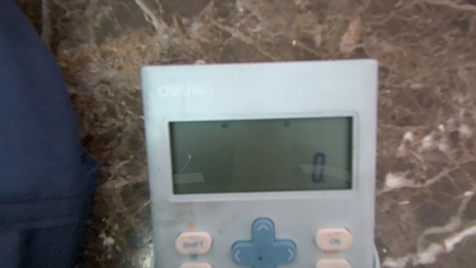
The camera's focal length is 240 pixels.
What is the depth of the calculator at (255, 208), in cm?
8.0
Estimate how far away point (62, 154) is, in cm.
7.8
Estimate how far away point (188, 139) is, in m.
0.078
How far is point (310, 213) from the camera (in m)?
0.078
